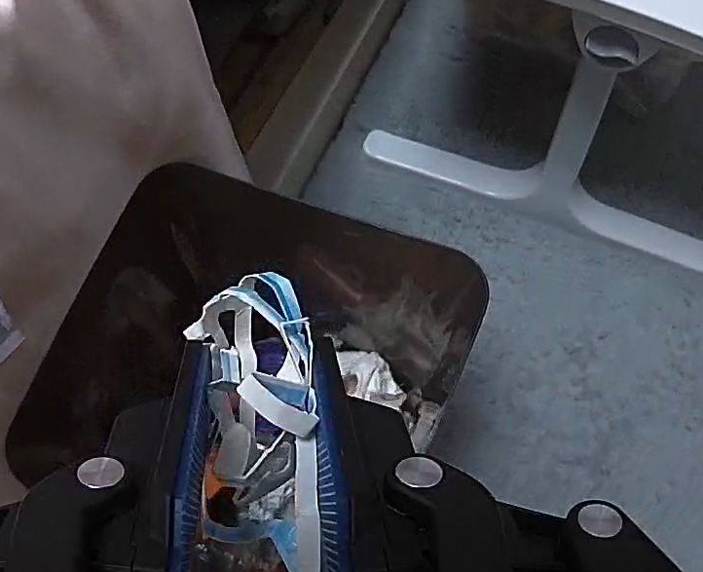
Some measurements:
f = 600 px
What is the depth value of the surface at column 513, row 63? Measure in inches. 23.3 inches
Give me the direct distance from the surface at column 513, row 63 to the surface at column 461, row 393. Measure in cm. 34.4 centimetres
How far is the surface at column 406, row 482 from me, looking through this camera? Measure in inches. 3.2 inches
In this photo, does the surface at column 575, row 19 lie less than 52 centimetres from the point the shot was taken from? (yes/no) yes
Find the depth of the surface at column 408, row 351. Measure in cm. 28.1 centimetres
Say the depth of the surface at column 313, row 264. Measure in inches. 12.0 inches
